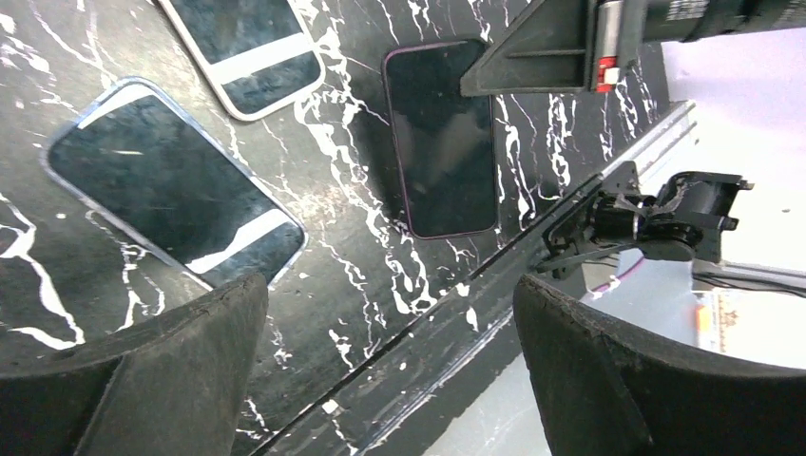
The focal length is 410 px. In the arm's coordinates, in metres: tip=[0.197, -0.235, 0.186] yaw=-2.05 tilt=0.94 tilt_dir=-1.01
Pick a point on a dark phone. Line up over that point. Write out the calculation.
Dark phone: pixel (440, 119)
Going straight down, the gripper lands at: (255, 237)
Error right in the picture: about 0.118 m
Error up in the picture: about 0.083 m
Picture right, in the arm's axes = (cos(yaw), sin(yaw)) = (cos(-2.05), sin(-2.05)) = (-0.461, -0.887)
Picture up, in the arm's axes = (-sin(yaw), cos(yaw)) = (0.887, -0.461)
Move = error right * picture right + error up * picture up = 0.118 * (-0.461, -0.887) + 0.083 * (0.887, -0.461) = (0.019, -0.143) m
Goal = tip + move = (0.197, -0.235) + (0.019, -0.143) = (0.216, -0.378) m
Length of the move = sqrt(0.019^2 + (-0.143)^2) = 0.144 m
Lined up to begin with (within 0.02 m)? 0.144 >= 0.02, so no
